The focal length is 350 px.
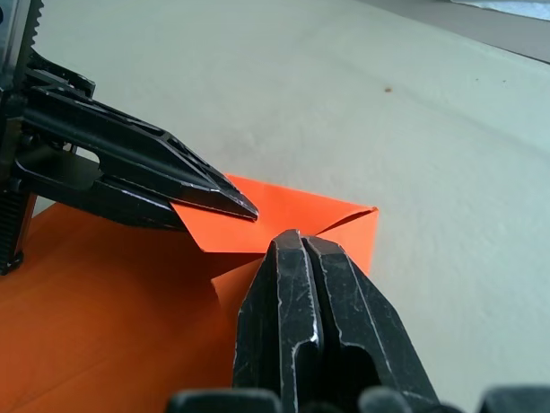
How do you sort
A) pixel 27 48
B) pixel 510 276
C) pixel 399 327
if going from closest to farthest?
pixel 399 327
pixel 27 48
pixel 510 276

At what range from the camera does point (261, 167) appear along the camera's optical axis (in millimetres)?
159

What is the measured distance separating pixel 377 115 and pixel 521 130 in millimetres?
63

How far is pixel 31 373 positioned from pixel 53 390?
11mm

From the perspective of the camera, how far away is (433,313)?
0.115m

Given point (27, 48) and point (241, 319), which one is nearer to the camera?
point (241, 319)

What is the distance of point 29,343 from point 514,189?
190mm

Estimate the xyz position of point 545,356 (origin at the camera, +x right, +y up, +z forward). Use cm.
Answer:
(8.2, -4.6, 10.5)

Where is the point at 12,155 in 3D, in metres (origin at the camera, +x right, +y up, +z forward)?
(-0.075, 0.015, 0.100)

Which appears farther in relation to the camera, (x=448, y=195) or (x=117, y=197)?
(x=448, y=195)

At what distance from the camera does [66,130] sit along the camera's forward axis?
4.03 inches

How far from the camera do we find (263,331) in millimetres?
61

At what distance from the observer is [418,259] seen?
127mm

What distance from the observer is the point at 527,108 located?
16.0cm

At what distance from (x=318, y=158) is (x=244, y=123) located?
1.74 inches

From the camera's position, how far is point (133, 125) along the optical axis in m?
0.110

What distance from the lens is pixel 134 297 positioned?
126 millimetres

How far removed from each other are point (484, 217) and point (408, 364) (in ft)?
0.322

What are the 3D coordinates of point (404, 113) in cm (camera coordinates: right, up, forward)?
(6.2, 4.5, 16.8)

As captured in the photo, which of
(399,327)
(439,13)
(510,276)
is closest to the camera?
(399,327)

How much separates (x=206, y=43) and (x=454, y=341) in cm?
20.7

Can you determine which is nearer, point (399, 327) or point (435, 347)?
point (399, 327)

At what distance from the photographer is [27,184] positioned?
107mm
